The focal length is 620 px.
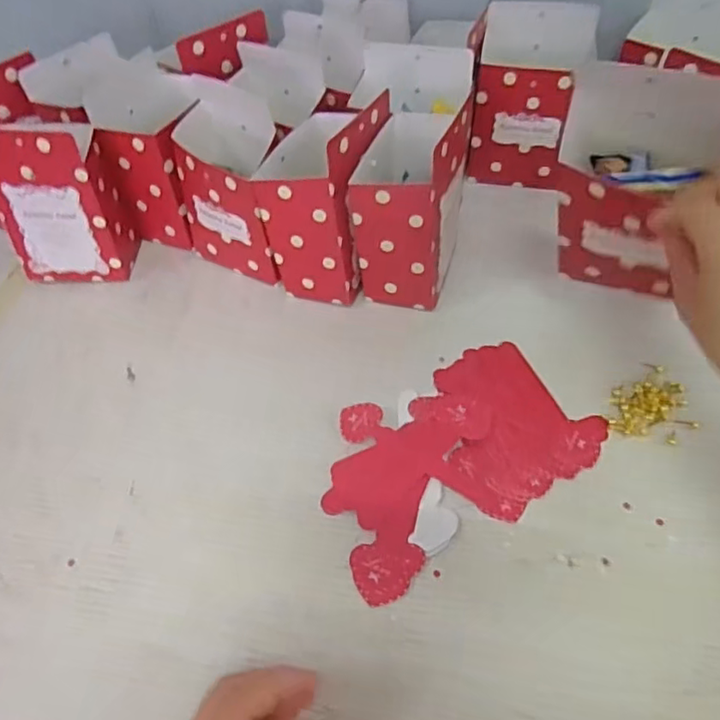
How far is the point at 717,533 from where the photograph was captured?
1.299 ft

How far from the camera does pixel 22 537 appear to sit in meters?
0.420

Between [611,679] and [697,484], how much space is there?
145 mm

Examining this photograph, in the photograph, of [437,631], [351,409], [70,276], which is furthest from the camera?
[70,276]

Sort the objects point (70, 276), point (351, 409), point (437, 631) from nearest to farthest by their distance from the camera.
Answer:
point (437, 631) < point (351, 409) < point (70, 276)

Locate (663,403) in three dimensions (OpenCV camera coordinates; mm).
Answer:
(221, 32, 458)

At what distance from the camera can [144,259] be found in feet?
1.972

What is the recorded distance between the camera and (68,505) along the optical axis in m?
0.434

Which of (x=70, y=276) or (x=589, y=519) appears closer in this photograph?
(x=589, y=519)

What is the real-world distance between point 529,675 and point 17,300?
52.9 centimetres

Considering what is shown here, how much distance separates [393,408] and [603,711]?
0.229 metres

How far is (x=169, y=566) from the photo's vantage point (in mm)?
402

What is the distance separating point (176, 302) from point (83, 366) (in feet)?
0.319

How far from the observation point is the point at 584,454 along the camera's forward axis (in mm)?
434

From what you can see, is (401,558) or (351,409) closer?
(401,558)

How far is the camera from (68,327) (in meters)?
0.544

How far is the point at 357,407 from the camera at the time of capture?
458 millimetres

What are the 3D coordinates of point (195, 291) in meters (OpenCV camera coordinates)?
(-0.150, -0.062, 0.560)

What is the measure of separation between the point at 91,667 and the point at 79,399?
213 mm

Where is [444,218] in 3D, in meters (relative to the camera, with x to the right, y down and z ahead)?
(0.066, -0.110, 0.488)

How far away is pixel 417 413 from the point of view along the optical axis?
1.511 feet

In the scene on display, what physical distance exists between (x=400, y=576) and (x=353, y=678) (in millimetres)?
67

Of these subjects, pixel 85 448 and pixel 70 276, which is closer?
pixel 85 448
